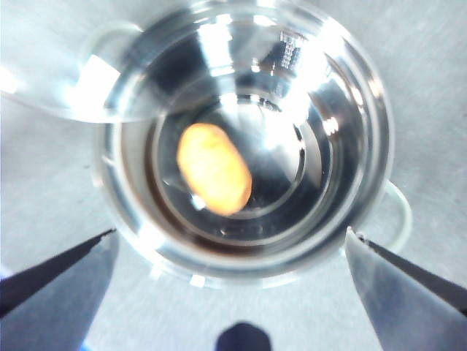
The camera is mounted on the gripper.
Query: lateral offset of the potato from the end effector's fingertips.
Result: 2.1 cm left
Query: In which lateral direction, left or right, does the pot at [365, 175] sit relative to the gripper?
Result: Right
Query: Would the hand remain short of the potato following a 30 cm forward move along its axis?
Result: No
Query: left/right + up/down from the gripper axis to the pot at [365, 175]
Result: 10.3 cm right and 2.5 cm down
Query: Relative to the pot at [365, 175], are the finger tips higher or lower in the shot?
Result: Lower
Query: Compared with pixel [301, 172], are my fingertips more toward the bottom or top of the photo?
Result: Bottom
